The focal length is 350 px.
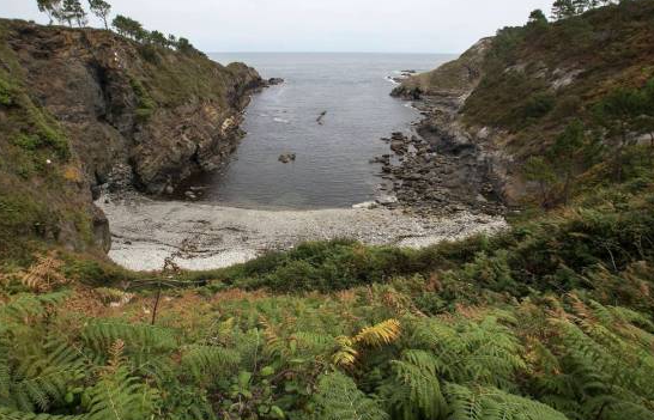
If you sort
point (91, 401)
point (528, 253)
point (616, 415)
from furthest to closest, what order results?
point (528, 253)
point (616, 415)
point (91, 401)

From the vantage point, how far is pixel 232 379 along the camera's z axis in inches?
144

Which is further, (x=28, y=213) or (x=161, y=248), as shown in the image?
(x=161, y=248)

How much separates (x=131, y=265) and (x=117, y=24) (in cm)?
6247

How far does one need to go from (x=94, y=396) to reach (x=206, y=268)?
72.1 feet

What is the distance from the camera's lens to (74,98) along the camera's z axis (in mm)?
37489

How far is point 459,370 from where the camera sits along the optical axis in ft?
13.2

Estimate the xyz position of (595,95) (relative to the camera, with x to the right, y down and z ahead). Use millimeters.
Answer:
(31050, -13715, 44254)

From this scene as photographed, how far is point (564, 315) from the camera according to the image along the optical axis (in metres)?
4.80

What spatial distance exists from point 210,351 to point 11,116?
987 inches

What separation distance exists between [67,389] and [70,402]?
0.19m

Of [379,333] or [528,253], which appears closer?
[379,333]

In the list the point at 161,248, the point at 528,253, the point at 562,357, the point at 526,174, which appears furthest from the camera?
the point at 526,174

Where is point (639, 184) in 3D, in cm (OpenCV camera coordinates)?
(1161, -103, 1465)

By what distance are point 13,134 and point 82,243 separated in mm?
8749

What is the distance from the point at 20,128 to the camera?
1926cm

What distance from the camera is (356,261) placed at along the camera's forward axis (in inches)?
612

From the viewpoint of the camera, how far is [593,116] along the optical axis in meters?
31.6

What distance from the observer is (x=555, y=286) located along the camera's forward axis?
951 cm

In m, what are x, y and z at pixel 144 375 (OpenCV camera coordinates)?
(-1.94, 1.73, 3.53)

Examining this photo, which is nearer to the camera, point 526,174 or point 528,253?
point 528,253

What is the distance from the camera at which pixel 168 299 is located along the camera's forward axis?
39.2 ft

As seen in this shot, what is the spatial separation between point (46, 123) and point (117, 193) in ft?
54.6
